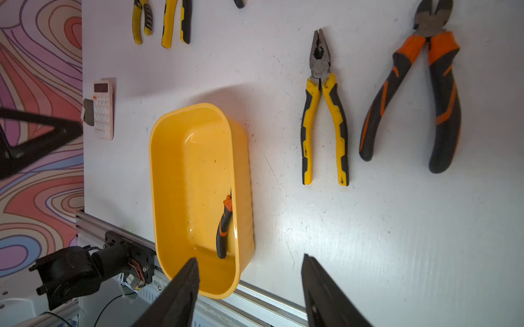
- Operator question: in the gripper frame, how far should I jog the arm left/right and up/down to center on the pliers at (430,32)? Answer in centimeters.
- right 16.6 cm / up 11.4 cm
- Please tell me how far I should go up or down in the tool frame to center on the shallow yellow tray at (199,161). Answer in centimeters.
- down 5.9 cm
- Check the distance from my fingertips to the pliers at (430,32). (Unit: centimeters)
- around 25.0 cm
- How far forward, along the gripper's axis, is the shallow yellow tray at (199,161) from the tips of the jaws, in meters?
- around 0.237 m
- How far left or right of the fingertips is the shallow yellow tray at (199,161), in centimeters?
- left 10.4 cm
